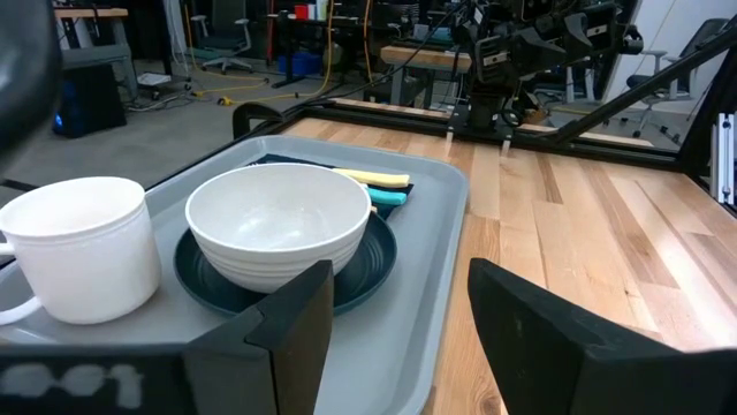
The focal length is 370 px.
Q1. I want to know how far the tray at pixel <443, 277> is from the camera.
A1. Around 13.2 in.

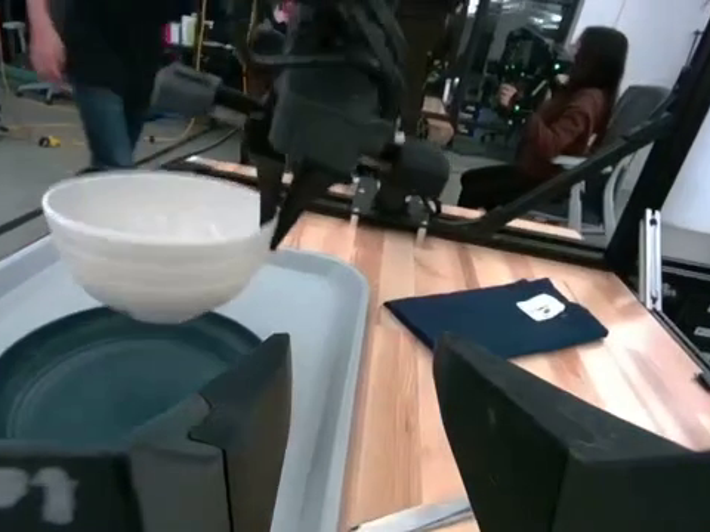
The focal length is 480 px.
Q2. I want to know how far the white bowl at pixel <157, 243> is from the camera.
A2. Around 9.8 in.

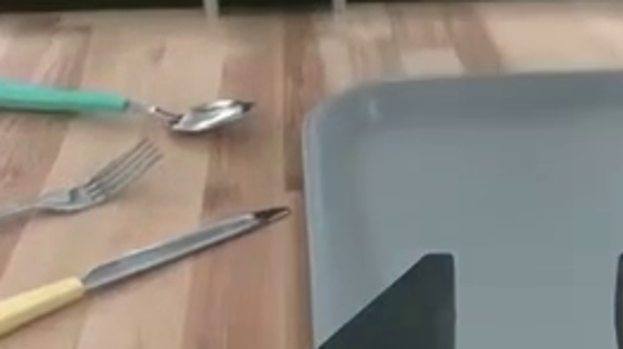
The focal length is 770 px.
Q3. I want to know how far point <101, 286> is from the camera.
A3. Around 15.2 in.

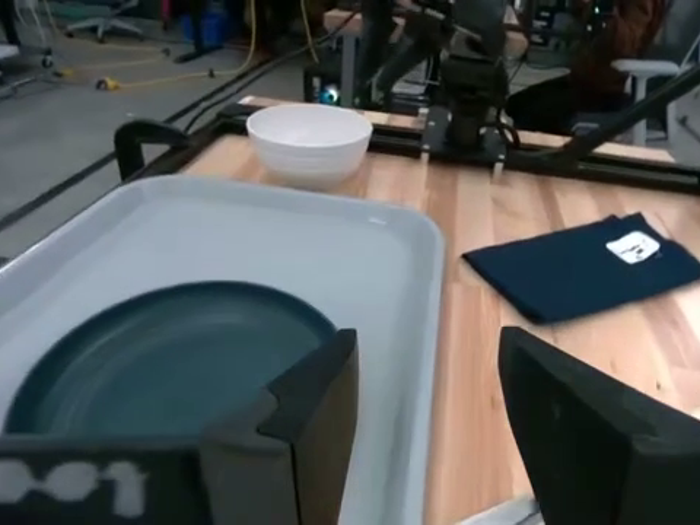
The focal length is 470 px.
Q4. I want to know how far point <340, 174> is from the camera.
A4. Around 22.4 in.

